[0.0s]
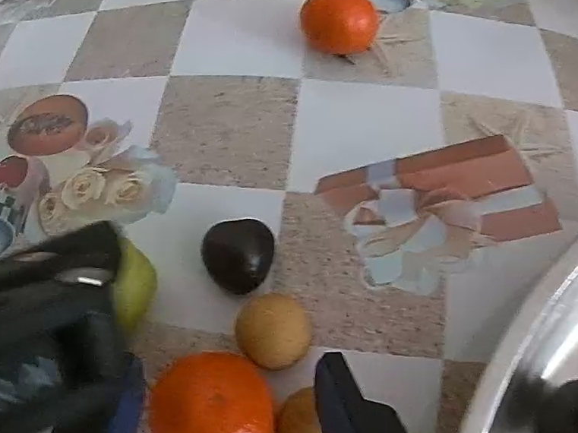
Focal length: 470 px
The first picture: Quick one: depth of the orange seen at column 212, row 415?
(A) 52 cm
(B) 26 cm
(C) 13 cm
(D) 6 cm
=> (C)
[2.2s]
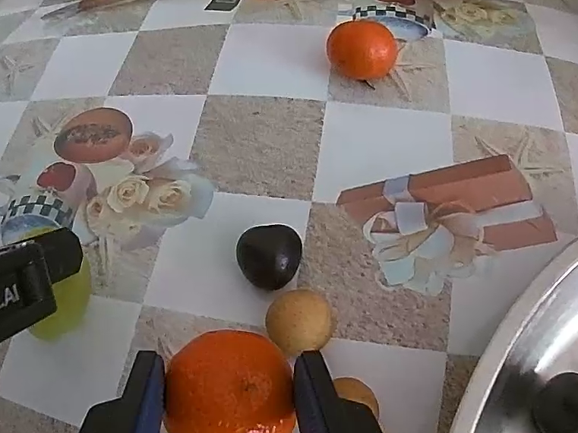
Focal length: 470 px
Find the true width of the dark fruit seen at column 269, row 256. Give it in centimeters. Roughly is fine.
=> 3 cm
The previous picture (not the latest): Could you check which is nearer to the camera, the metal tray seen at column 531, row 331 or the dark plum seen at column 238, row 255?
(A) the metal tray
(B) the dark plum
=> (A)
